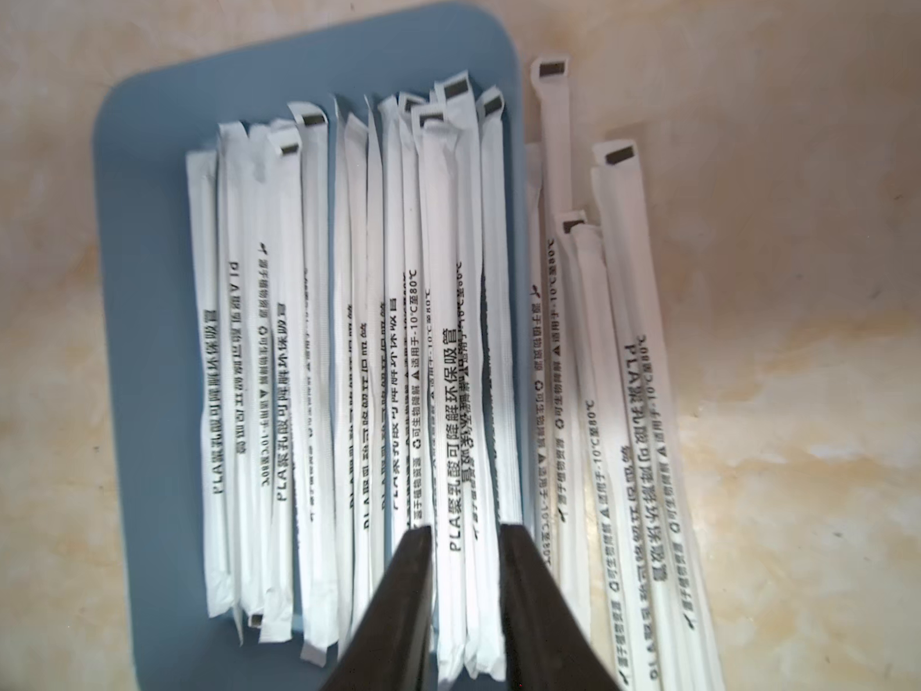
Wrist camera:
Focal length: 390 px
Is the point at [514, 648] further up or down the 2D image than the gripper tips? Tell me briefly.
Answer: In the 2D image, the point at [514, 648] appears further down.
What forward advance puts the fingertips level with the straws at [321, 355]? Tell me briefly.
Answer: The gripper's remaining advance to be level with the straws at [321, 355] is 3.9 in.
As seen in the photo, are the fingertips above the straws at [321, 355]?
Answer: No.
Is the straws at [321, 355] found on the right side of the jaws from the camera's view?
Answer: No
